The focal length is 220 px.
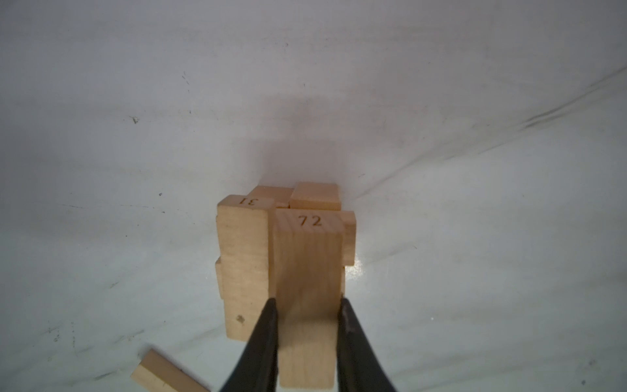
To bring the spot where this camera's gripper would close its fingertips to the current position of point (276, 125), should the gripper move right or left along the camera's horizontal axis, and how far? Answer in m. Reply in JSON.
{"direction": "left", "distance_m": 0.019}

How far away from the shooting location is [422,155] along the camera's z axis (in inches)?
5.45

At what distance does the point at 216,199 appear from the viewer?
0.539ft

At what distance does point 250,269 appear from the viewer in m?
0.105

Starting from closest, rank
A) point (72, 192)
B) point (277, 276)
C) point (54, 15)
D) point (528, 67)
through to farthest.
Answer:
1. point (277, 276)
2. point (528, 67)
3. point (54, 15)
4. point (72, 192)

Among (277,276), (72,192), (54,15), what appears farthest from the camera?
(72,192)

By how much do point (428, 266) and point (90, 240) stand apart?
27.8 centimetres

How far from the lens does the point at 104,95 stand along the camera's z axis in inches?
6.02

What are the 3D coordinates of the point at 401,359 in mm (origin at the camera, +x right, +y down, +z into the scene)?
(81, 137, 185)

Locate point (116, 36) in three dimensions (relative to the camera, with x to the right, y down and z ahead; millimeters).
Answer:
(-122, -91, 141)

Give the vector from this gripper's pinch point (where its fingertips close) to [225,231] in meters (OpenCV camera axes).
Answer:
(-0.036, -0.031, 0.007)

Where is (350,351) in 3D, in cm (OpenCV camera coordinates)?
(1.3, 4.6, 6.5)

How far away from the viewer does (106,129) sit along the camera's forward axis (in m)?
0.159

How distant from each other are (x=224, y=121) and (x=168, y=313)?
0.580 feet

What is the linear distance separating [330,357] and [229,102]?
14.2 cm

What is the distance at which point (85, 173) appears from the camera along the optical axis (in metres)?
0.172

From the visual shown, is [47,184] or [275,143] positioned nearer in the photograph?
[275,143]

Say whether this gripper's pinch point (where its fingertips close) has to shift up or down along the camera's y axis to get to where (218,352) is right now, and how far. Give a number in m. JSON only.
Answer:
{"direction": "down", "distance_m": 0.099}

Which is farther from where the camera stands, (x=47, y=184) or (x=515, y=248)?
(x=47, y=184)

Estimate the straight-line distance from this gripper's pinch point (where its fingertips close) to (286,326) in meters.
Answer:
0.014

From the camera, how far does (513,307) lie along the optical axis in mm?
159

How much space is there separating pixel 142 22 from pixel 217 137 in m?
0.078

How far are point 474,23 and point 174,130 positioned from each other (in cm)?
19.2

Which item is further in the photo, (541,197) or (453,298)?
(453,298)

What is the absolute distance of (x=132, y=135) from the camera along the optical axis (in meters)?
0.158

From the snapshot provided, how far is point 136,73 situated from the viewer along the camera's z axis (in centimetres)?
14.6

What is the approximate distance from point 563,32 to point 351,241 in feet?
0.494
